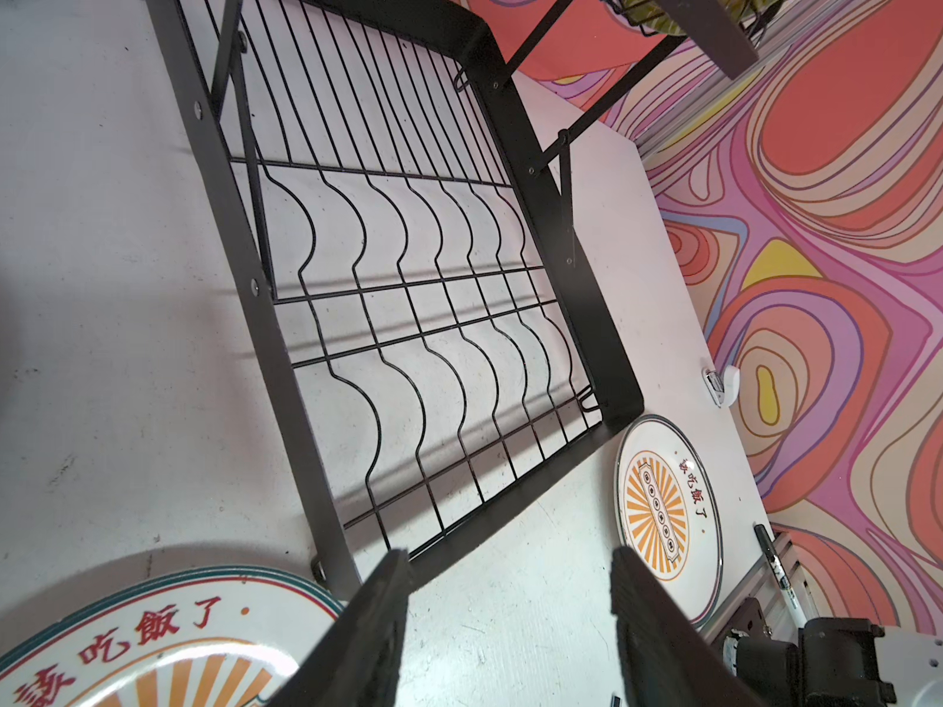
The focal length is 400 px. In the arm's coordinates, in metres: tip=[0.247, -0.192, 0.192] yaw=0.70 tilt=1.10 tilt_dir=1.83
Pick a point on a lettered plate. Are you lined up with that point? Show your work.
Lettered plate: pixel (202, 637)
Going straight down, the gripper lands at: (302, 573)
Gap right in the picture ≈ -0.036 m
Gap up in the picture ≈ -0.024 m
Picture right, in the arm's axes = (cos(yaw), sin(yaw)) = (cos(0.70), sin(0.70)) = (0.765, 0.644)
Picture up, in the arm's axes = (-sin(yaw), cos(yaw)) = (-0.644, 0.765)
Move = gap right × picture right + gap up × picture up = -0.036 × (0.765, 0.644) + (-0.024) × (-0.644, 0.765) = (-0.012, -0.042) m
Goal = tip + move = (0.247, -0.192) + (-0.012, -0.042) = (0.235, -0.234) m
Distance to move = √((-0.012)² + (-0.042)²) = 0.044 m
Lined up (within 0.02 m)? 0.044 ≥ 0.02, so no
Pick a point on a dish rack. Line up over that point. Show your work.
Dish rack: pixel (449, 379)
Going straight down, the gripper lands at: (302, 573)
Gap right in the picture ≈ 0.078 m
Gap up in the picture ≈ 0.122 m
Picture right, in the arm's axes = (cos(yaw), sin(yaw)) = (cos(0.70), sin(0.70)) = (0.765, 0.644)
Picture up, in the arm's axes = (-sin(yaw), cos(yaw)) = (-0.644, 0.765)
Move = gap right × picture right + gap up × picture up = 0.078 × (0.765, 0.644) + 0.122 × (-0.644, 0.765) = (-0.019, 0.144) m
Goal = tip + move = (0.247, -0.192) + (-0.019, 0.144) = (0.228, -0.048) m
Distance to move = √((-0.019)² + 0.144²) = 0.145 m
Lined up to begin with (within 0.02 m)? 0.145 ≥ 0.02, so no
